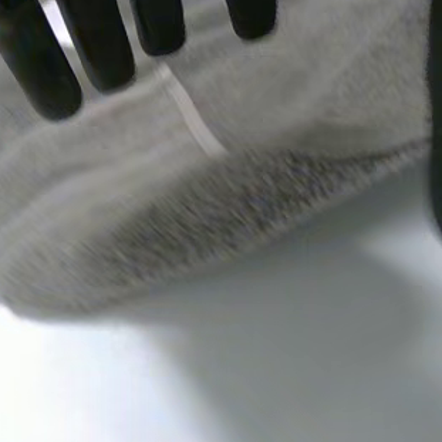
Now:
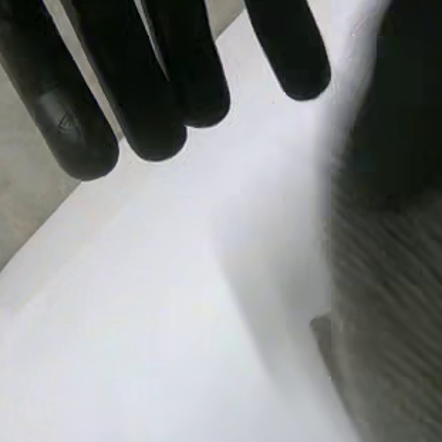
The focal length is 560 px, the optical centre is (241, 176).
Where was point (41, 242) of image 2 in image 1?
out of view
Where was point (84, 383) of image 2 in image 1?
out of view
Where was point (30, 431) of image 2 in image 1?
out of view
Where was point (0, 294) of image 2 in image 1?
out of view
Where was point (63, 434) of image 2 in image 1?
out of view
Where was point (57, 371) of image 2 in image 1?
out of view
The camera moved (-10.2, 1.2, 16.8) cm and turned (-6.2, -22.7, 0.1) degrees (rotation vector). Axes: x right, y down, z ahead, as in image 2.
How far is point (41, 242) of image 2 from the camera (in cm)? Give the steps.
In image 1: out of view, so can't triangulate
Estimated depth ≈ 54.7 cm
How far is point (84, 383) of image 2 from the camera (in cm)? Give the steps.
In image 1: out of view, so can't triangulate
Estimated depth ≈ 30.0 cm
